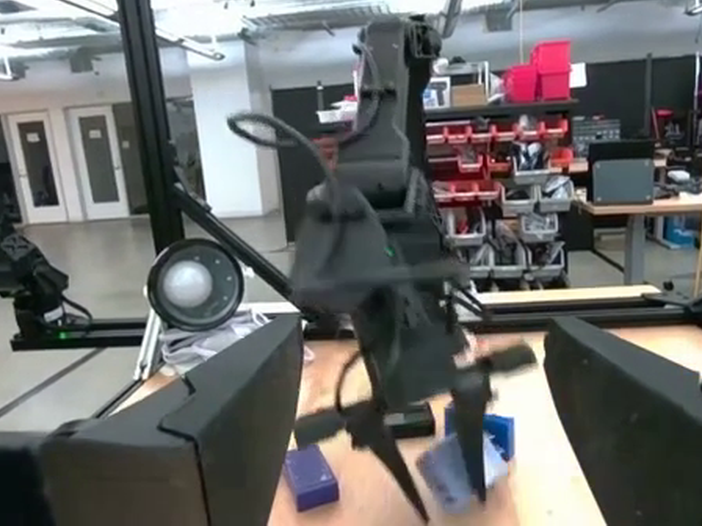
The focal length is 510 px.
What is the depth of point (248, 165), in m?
5.29
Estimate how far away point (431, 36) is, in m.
0.55
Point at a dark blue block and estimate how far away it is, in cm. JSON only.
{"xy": [309, 473], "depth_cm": 41.2}
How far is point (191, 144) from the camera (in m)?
5.31
